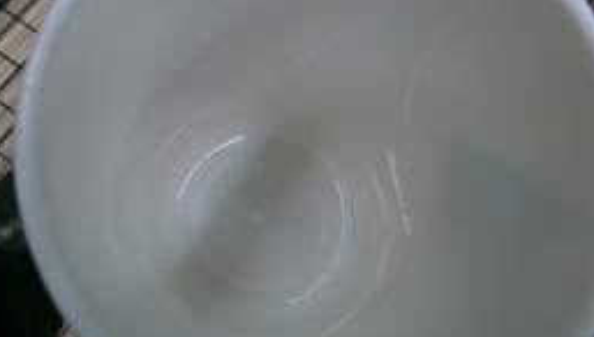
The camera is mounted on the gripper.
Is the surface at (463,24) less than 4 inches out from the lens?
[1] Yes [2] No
1
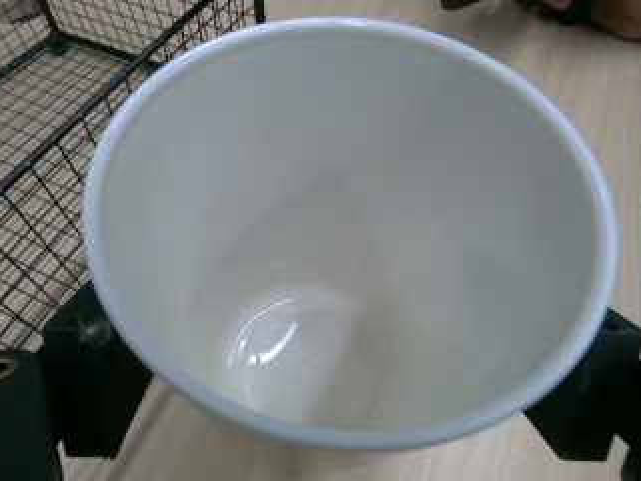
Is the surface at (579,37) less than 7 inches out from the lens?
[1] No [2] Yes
1
